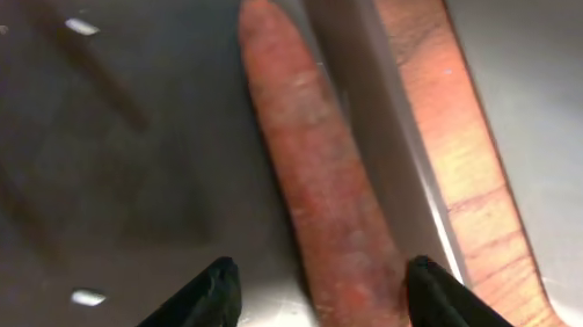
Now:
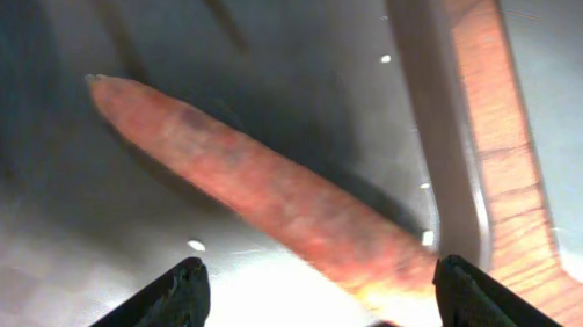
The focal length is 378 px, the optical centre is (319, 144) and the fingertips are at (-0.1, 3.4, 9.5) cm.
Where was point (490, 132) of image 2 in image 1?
[461, 180]
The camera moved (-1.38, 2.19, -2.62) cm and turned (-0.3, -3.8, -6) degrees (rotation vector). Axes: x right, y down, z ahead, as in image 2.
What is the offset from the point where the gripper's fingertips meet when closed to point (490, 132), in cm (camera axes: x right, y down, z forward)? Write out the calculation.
In image 1: (461, 180)
Lens distortion: small
Without the rotation = (461, 180) rotated by (0.3, 3.8, 6) degrees = (486, 195)
Parallax in y = 195 − 132 = 63 px
Pixels from centre = 195 − 144 = 51 px
Depth = (focal length × move down − pixels from centre × move ahead) / parallax = (378 × 2.19 − 51 × (-2.62)) / 63 = (827.82 − (-133.62)) / 63 = 961.44 / 63 = 15.3 cm
Right of the camera = (x − centre x) × depth / focal length = (490 − 319) × 15.3 / 378 = 6.9 cm
Down from the camera = (y − centre y) × depth / focal length = (132 − 144) × 15.3 / 378 = -0.5 cm
From the fingertips = (right, down, depth) − fingertips = (6.9, -0.5, 15.3) − (-0.1, 3.4, 9.5) = (7.0, -3.9, 5.8) cm
Between the fingers? no
